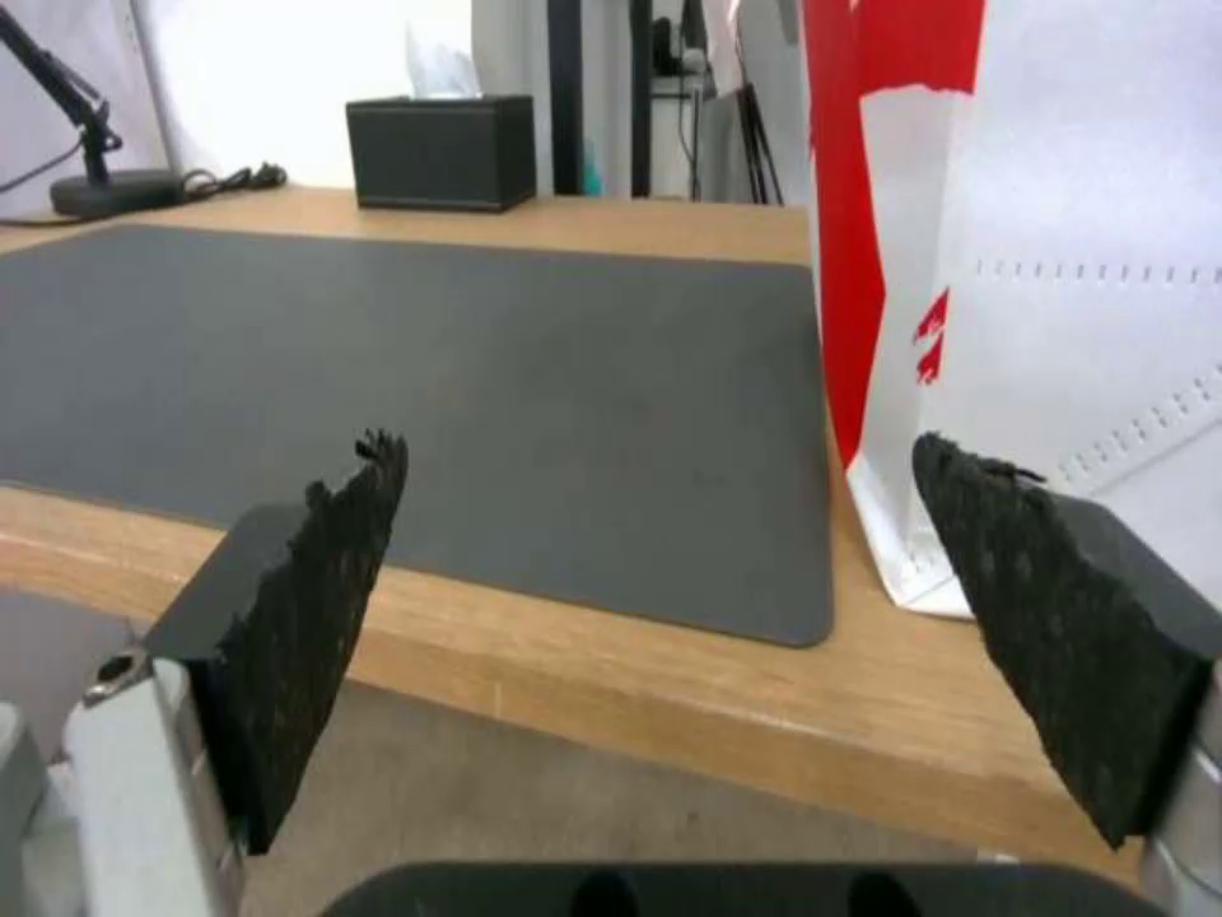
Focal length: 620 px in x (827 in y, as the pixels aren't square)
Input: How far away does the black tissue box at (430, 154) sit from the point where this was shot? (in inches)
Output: About 29.7 in.
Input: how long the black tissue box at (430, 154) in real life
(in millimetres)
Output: About 227 mm.
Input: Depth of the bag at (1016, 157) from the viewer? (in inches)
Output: About 7.5 in.
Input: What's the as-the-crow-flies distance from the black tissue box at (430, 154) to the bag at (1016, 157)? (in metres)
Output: About 0.694 m.
